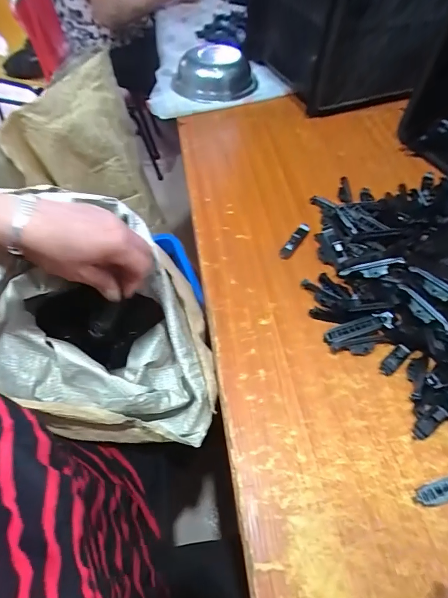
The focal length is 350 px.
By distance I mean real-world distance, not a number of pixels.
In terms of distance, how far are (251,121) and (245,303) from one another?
45.6 centimetres

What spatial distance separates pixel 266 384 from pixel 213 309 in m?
0.124

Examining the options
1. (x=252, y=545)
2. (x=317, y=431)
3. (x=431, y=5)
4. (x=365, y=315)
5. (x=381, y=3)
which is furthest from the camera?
(x=431, y=5)

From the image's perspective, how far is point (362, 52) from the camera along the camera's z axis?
0.627m

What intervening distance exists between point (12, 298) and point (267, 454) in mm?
374

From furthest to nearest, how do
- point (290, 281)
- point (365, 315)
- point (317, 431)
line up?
point (290, 281), point (365, 315), point (317, 431)

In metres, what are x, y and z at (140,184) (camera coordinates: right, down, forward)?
(-0.200, -0.276, 0.842)

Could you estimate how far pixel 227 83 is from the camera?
29.60 inches

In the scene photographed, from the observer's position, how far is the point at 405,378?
1.409 ft

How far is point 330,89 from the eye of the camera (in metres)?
0.676

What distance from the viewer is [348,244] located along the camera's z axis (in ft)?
1.707

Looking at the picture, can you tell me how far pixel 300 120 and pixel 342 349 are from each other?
499mm

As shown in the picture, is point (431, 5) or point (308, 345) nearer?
point (308, 345)

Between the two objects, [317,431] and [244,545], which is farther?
[317,431]

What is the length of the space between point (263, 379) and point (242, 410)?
0.151 feet

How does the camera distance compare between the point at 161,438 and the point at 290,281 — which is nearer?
the point at 161,438

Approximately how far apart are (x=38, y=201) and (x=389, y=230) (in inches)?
17.95

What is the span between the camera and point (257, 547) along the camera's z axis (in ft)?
1.083

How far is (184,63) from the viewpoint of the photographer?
79.3 centimetres

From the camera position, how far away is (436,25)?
0.687 m

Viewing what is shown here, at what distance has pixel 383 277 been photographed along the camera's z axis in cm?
47.4

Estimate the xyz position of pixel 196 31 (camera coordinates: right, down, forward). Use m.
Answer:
(-0.073, -0.698, 0.919)

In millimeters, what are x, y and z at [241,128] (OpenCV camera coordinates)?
(37, -361, 742)
